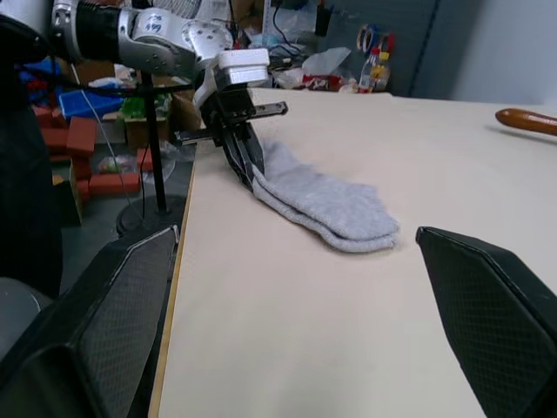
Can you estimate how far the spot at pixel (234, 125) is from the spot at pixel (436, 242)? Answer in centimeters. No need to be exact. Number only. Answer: 29
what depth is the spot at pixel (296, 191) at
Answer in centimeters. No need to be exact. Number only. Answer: 34
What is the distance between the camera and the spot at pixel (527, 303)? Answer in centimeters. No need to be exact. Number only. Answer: 6
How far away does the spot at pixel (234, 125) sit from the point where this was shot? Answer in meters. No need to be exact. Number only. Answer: 0.36
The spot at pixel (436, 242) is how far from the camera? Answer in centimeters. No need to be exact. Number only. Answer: 9
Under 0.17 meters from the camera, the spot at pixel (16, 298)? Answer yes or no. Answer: no
